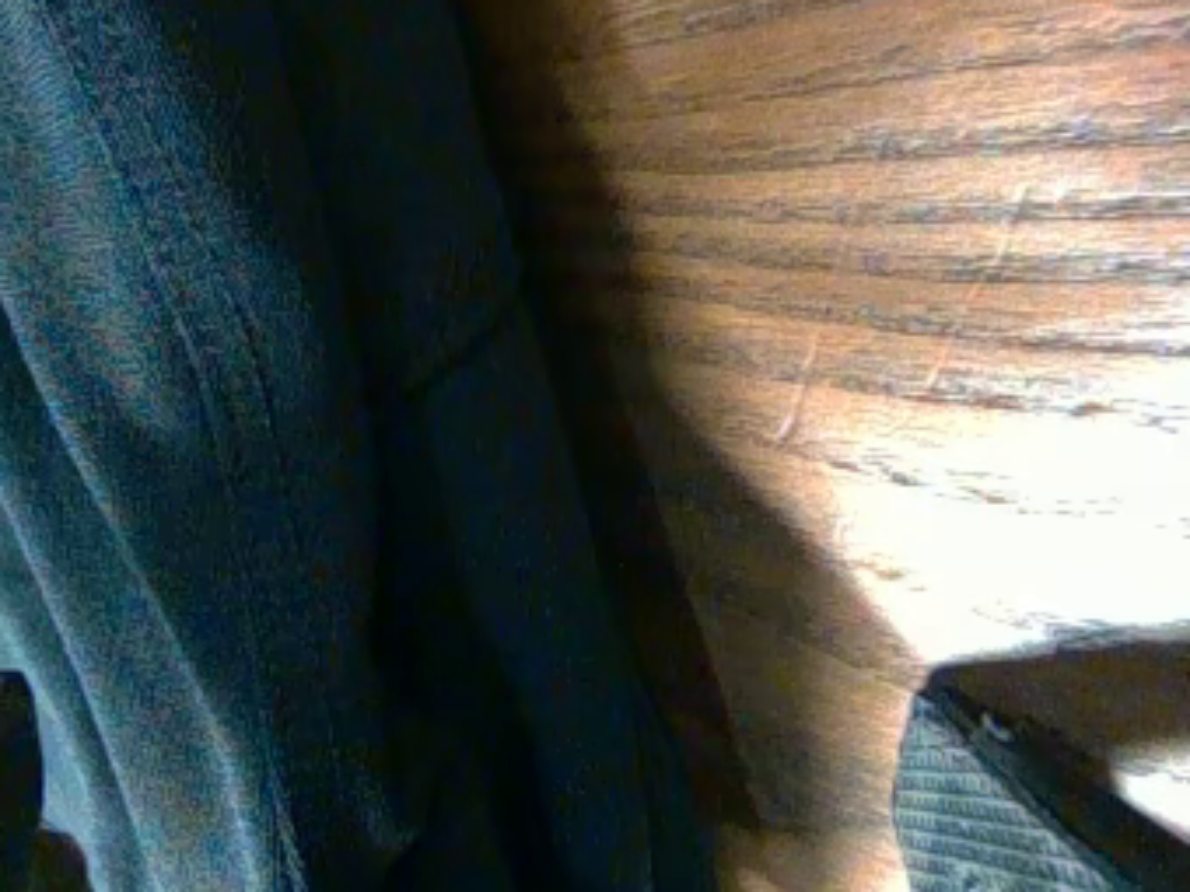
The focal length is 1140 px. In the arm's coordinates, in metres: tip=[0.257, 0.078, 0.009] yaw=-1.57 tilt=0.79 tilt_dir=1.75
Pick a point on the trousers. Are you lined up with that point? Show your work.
Trousers: at (148, 362)
Where the gripper would land if it went straight down: (691, 600)
Error right in the image ≈ -0.038 m
Error up in the image ≈ 0.025 m
Image right, in the arm's axes = (cos(yaw), sin(yaw)) = (cos(-1.57), sin(-1.57)) = (0.001, -1.000)
Image up, in the arm's axes = (-sin(yaw), cos(yaw)) = (1.000, 0.001)
Move = error right × image right + error up × image up = -0.038 × (0.001, -1.000) + 0.025 × (1.000, 0.001) = (0.025, 0.038) m
New position = tip + move = (0.257, 0.078) + (0.025, 0.038) = (0.282, 0.116) m
Distance to move = √(0.025² + 0.038²) = 0.045 m
Lined up (within 0.02 m)? 0.045 ≥ 0.02, so no
